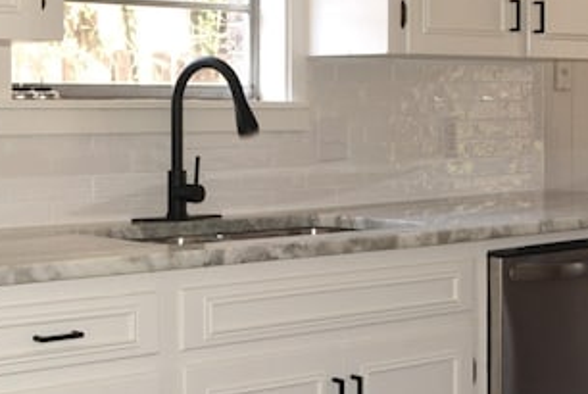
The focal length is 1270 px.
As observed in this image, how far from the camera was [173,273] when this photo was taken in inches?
97.6

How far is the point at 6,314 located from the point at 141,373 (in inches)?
12.6

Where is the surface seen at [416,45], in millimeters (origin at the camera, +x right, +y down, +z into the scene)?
(324, -404, 3373)

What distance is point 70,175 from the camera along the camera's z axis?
10.0 feet

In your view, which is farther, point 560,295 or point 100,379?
point 560,295

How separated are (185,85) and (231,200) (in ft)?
1.38

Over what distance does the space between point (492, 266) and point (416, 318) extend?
0.27 meters

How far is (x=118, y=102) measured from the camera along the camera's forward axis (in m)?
3.14

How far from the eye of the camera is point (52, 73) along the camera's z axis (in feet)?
10.3

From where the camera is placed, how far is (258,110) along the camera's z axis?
3.43 meters

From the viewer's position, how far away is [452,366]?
3034 mm

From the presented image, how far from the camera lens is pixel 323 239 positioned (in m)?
2.71

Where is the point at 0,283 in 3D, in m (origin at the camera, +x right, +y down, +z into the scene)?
(-0.52, 0.15, 2.22)

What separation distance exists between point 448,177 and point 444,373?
3.38ft

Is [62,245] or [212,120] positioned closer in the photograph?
[62,245]

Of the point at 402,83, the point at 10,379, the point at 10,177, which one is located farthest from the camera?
the point at 402,83

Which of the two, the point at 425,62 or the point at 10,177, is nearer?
the point at 10,177

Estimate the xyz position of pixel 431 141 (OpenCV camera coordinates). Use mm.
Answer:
(417, -170, 3873)

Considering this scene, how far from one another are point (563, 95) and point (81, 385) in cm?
247

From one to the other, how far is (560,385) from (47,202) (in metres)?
1.35

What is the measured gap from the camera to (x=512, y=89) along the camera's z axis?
412 cm

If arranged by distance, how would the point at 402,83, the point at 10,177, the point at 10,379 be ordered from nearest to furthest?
the point at 10,379, the point at 10,177, the point at 402,83

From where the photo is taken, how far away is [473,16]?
351cm
